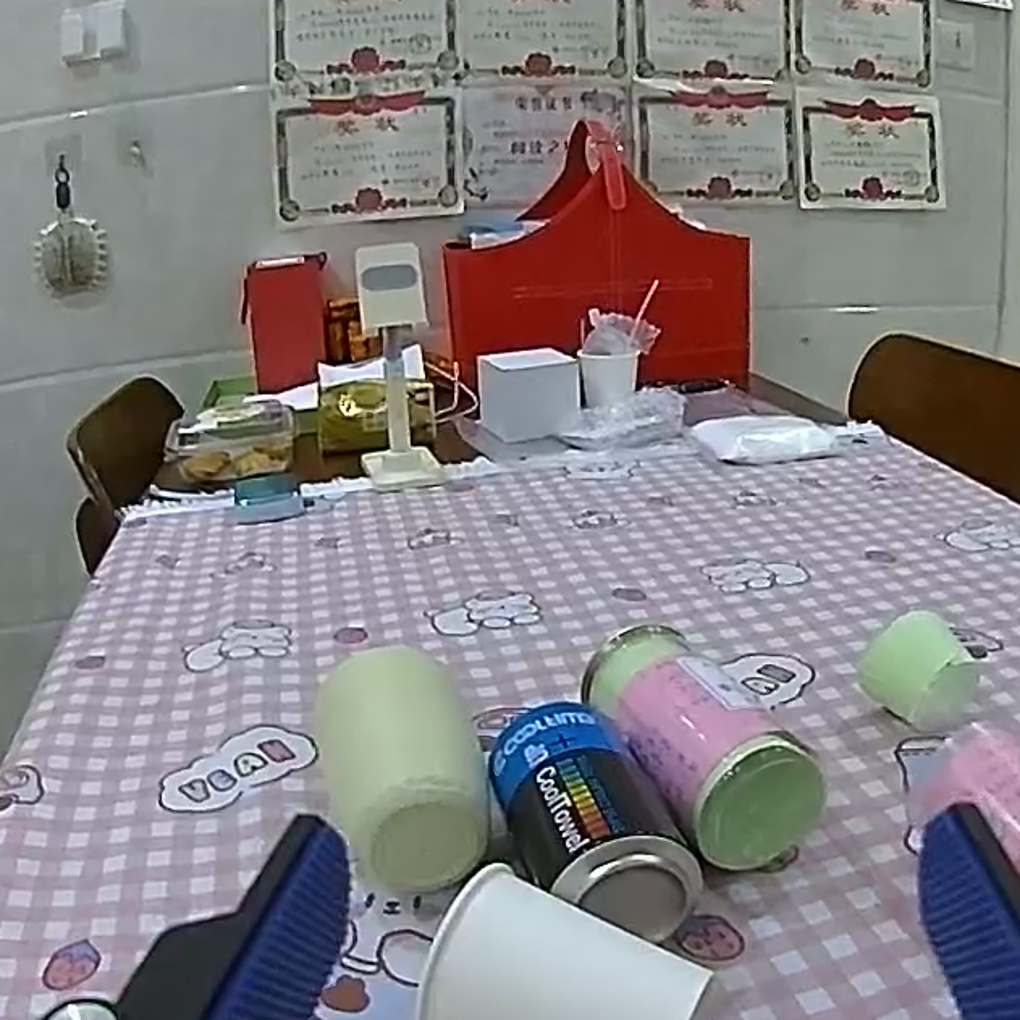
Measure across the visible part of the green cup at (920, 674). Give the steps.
Physical size ≈ 5.7 cm
Opposite edges: (890, 712), (955, 631)
Apparent size = √((955 - 890)² + (712 - 631)²) = 104 px
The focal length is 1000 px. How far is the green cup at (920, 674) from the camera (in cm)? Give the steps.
Distance from the camera = focal length × physical size / apparent size = 1000 × 5.7 / 104 = 54.8 cm
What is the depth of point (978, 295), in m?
1.71
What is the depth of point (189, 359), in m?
1.36
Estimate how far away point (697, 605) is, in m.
0.71
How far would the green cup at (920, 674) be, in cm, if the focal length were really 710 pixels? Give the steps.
Distance from the camera = focal length × physical size / apparent size = 710 × 5.7 / 104 = 38.9 cm
